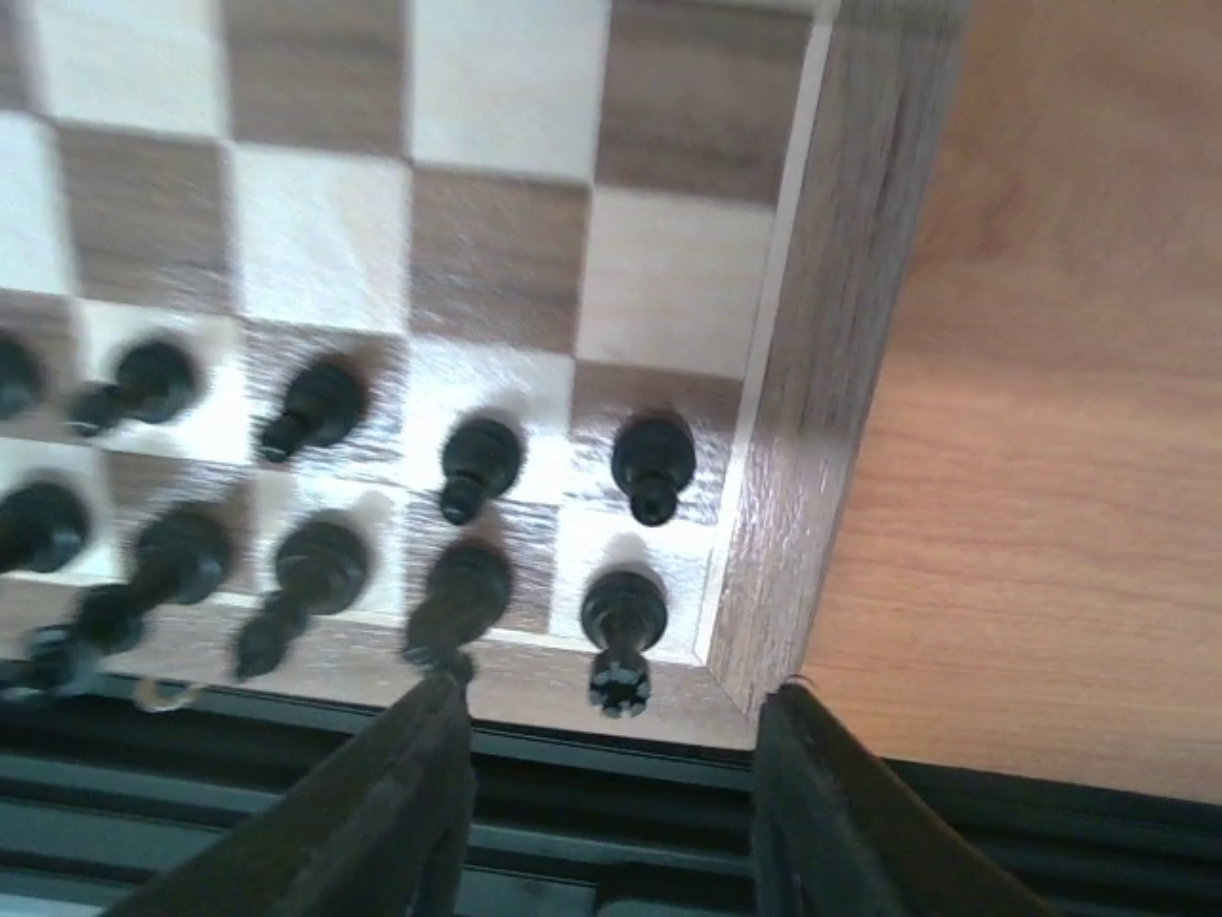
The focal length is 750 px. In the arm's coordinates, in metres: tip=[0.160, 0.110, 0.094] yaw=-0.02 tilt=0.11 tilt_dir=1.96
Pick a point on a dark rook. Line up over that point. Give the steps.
Dark rook: at (623, 623)
Spot straight below the gripper: (634, 533)
Offset right in the picture ≈ -0.002 m
Offset up in the picture ≈ -0.013 m
Picture right, in the arm's axes = (cos(yaw), sin(yaw)) = (cos(-0.02), sin(-0.02)) = (1.000, -0.020)
Picture up, in the arm's axes = (-sin(yaw), cos(yaw)) = (0.020, 1.000)
Move = offset right × picture right + offset up × picture up = -0.002 × (1.000, -0.020) + (-0.013) × (0.020, 1.000) = (-0.002, -0.013) m
Goal = tip + move = (0.160, 0.110) + (-0.002, -0.013) = (0.158, 0.097) m
Distance to move = √((-0.002)² + (-0.013)²) = 0.013 m
Lined up before the move (within 0.02 m)? 0.013 < 0.02, so yes
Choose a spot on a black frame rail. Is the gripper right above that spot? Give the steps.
Black frame rail: at (575, 820)
Spot straight below the gripper: (634, 533)
Offset right in the picture ≈ -0.017 m
Offset up in the picture ≈ -0.108 m
Picture right, in the arm's axes = (cos(yaw), sin(yaw)) = (cos(-0.02), sin(-0.02)) = (1.000, -0.020)
Picture up, in the arm's axes = (-sin(yaw), cos(yaw)) = (0.020, 1.000)
Move = offset right × picture right + offset up × picture up = -0.017 × (1.000, -0.020) + (-0.108) × (0.020, 1.000) = (-0.019, -0.108) m
Goal = tip + move = (0.160, 0.110) + (-0.019, -0.108) = (0.141, 0.002) m
Distance to move = √((-0.019)² + (-0.108)²) = 0.110 m
Lined up (within 0.02 m)? 0.110 ≥ 0.02, so no
